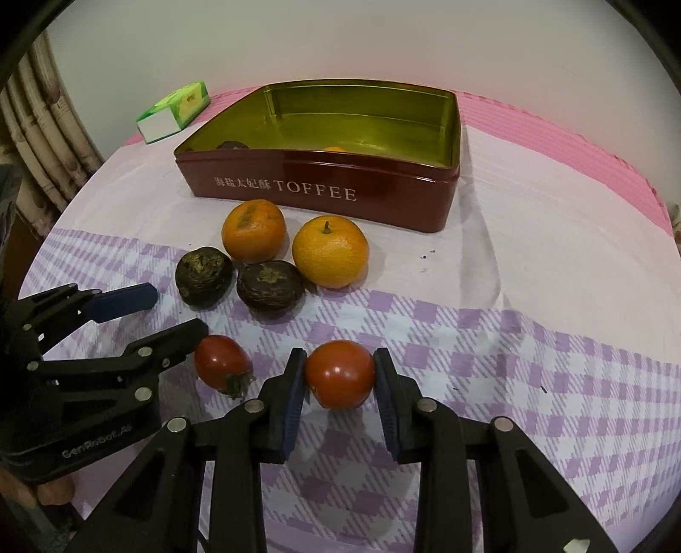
Work out how far the surface at 269,393 is from the camera's viewpoint.
Around 0.086m.

Work out how far the surface at 545,203 is from the camera's viewpoint.
Around 0.178m.

Work out how far the surface at 463,363 is from the camera's viewpoint.
Around 0.124m.

Work out how far the surface at 559,272 is from the camera's viewpoint.
Around 0.143m.

Work out how far the surface at 286,157 is from the camera's viewpoint.
Around 0.153m.

Work out how far the surface at 389,117 is from the camera's viewpoint.
Around 0.258m.

